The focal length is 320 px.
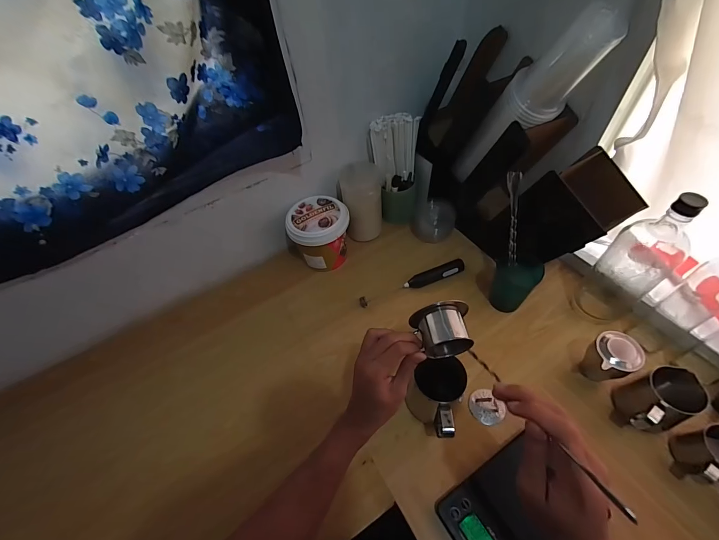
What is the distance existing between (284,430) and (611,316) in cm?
64.8

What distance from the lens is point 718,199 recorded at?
1.363 feet

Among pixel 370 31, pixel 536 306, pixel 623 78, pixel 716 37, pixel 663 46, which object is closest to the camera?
pixel 716 37

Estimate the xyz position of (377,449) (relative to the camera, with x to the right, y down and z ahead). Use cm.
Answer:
(2.9, 28.7, 51.3)

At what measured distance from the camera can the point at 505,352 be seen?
59.3cm

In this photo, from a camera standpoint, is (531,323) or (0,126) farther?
(531,323)

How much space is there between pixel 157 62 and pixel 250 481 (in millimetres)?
622

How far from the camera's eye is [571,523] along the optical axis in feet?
0.835

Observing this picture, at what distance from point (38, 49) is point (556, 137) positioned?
74.8cm

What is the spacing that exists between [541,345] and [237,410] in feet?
1.879

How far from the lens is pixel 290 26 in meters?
0.504

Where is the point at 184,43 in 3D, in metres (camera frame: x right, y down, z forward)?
(-0.221, -0.286, 0.406)

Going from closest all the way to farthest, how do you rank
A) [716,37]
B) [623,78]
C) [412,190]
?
[716,37] → [623,78] → [412,190]

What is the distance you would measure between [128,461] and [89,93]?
22.71 inches

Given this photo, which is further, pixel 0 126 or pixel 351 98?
pixel 351 98

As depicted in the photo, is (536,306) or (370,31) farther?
(536,306)

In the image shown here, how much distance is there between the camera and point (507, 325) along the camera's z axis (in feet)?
2.050

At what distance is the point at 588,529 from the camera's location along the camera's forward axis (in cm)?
25.1

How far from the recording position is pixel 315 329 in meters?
0.643

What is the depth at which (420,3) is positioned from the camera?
58.6 cm

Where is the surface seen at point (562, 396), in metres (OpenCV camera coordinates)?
(0.336, 0.209, 0.532)

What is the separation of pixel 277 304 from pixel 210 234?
0.200 meters

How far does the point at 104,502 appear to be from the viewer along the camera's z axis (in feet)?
1.708
